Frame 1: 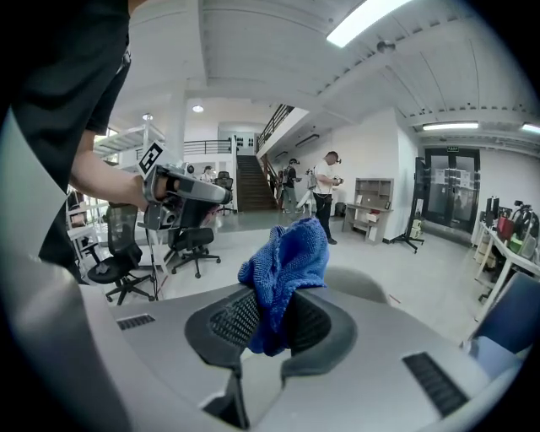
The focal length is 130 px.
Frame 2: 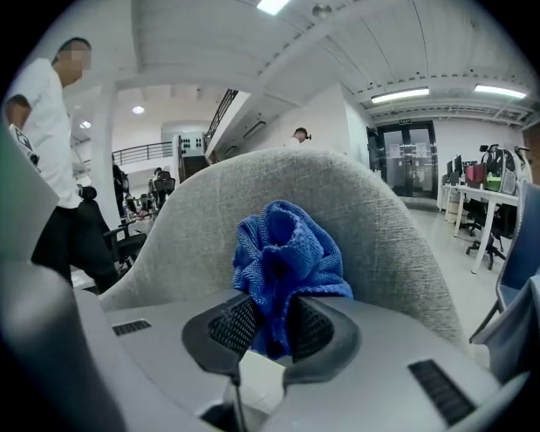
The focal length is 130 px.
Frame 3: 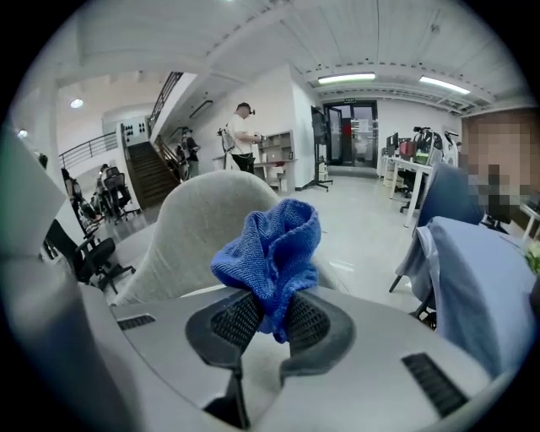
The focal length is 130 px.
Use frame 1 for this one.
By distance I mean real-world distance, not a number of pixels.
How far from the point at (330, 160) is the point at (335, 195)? approximately 5.1 ft
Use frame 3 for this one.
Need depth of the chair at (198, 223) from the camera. approximately 0.8 ft
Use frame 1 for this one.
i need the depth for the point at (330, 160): approximately 7.0 ft
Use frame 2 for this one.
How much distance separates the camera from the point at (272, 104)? approximately 9.4 ft
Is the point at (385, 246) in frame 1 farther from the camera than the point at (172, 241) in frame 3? yes
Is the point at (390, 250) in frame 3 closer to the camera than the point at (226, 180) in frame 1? yes
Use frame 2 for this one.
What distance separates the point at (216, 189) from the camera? approximately 0.5 ft
